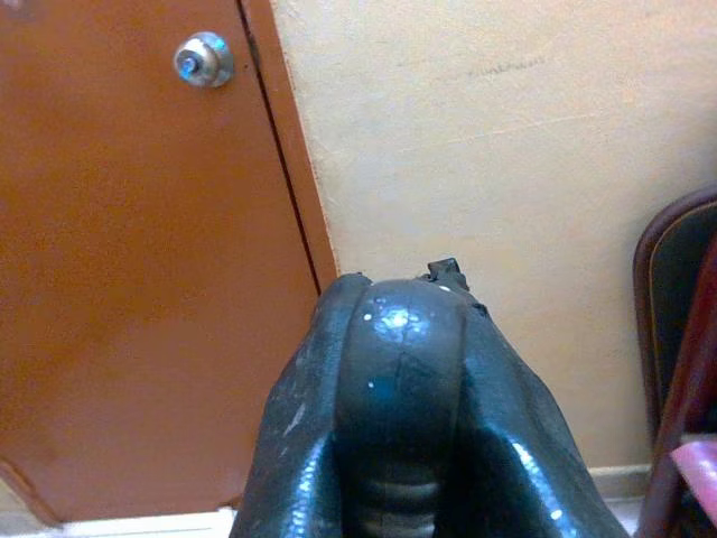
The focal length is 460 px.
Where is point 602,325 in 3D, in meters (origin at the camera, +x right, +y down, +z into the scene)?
(0.372, 0.097, 0.700)

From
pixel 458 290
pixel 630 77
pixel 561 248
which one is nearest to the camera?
pixel 458 290

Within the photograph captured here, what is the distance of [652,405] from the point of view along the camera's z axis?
69.1 centimetres

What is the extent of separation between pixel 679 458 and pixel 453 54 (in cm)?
62.1

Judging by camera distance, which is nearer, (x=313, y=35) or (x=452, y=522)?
(x=452, y=522)

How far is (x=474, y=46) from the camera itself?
525 mm

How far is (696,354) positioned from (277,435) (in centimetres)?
68.1

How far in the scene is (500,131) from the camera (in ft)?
1.868

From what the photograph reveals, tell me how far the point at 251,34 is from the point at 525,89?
32.9 cm

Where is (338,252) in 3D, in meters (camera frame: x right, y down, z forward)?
(-0.032, -0.015, 0.677)

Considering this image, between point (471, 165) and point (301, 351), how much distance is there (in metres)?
0.563

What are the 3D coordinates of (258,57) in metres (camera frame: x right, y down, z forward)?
(-0.121, -0.243, 0.541)

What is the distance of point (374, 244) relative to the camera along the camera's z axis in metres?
0.665

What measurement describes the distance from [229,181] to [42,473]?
2.718 feet

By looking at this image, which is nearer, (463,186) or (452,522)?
(452,522)

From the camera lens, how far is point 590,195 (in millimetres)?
602

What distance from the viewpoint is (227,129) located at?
23.18 inches

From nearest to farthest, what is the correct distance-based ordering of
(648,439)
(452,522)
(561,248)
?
1. (452,522)
2. (561,248)
3. (648,439)

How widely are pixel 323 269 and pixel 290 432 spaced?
24.77 inches

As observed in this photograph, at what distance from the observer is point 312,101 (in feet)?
1.880

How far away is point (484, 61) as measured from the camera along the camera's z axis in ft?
1.742

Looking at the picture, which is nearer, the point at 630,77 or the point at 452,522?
the point at 452,522

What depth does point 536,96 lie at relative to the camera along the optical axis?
1.791 ft
